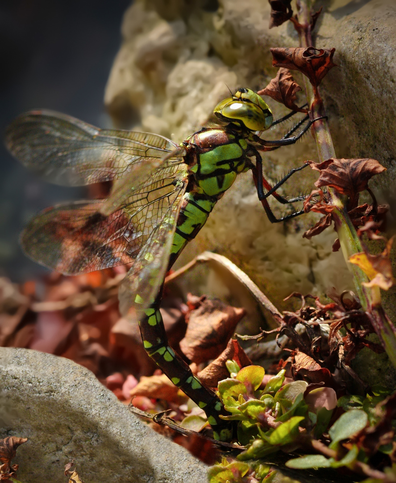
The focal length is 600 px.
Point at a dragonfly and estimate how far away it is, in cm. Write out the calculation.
Location: (143, 206)
Edge pixels: (133, 131), (215, 438)
Size in the image = √((215 − 133)² + (438 − 131)²) = 318 px
Real size ≈ 6.2 cm
Distance from the camera = focal length × real size / size in the image = 600 × 6.2 / 318 = 11.7 cm
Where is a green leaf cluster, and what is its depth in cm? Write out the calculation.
Location: (268, 411)
Edge pixels: (219, 383), (320, 431)
Size in the image = √((320 − 219)² + (431 − 383)²) = 112 px
Real size ≈ 1.7 cm
Distance from the camera = focal length × real size / size in the image = 600 × 1.7 / 112 = 9.1 cm
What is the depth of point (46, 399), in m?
0.102
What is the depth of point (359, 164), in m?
0.092
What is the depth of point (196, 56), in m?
0.155
